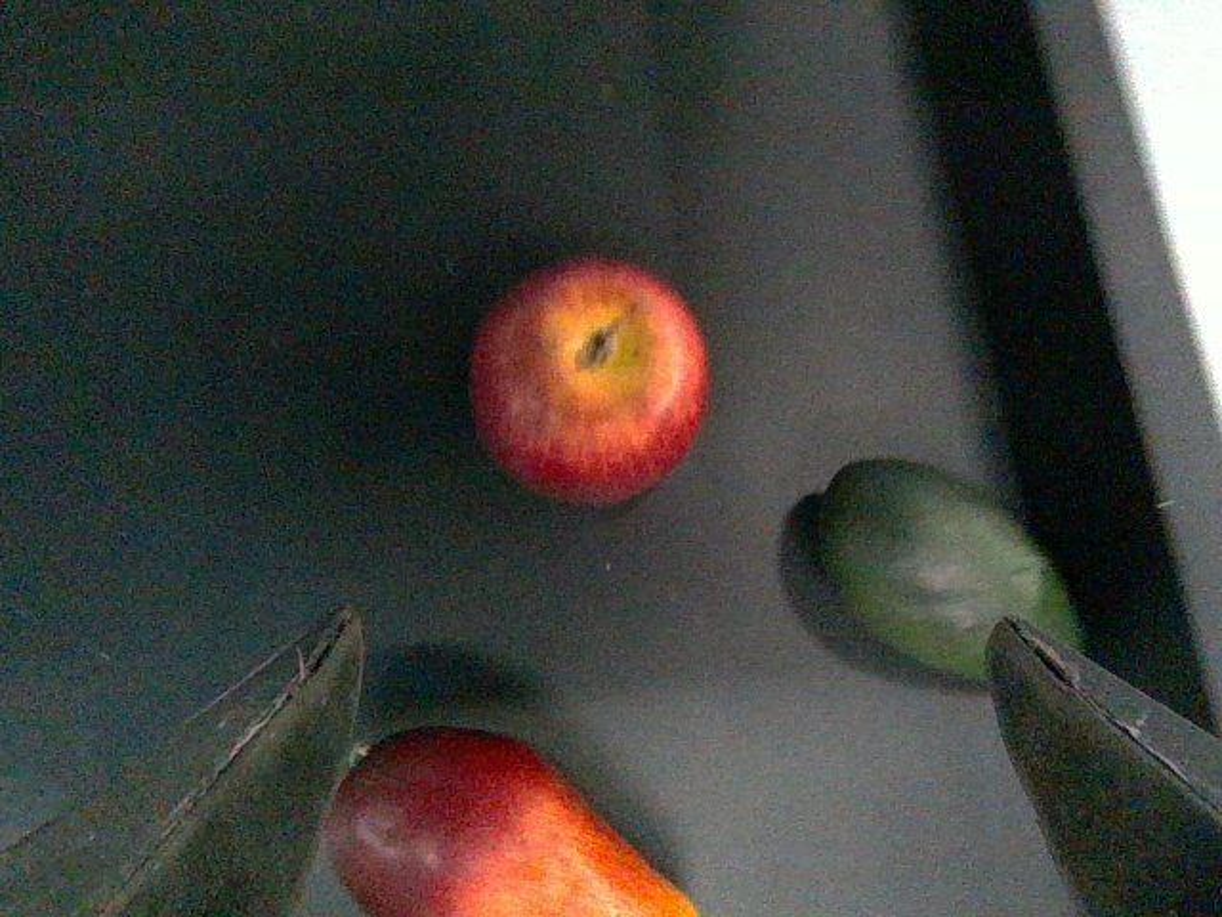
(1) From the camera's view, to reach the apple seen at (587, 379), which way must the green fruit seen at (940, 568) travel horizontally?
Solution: left
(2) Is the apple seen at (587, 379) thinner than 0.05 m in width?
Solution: No.
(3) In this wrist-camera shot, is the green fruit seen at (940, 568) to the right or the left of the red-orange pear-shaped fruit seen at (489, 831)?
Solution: right
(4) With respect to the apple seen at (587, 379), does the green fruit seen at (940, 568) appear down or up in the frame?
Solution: down
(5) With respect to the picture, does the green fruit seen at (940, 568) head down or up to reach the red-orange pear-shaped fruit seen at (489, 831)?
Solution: down
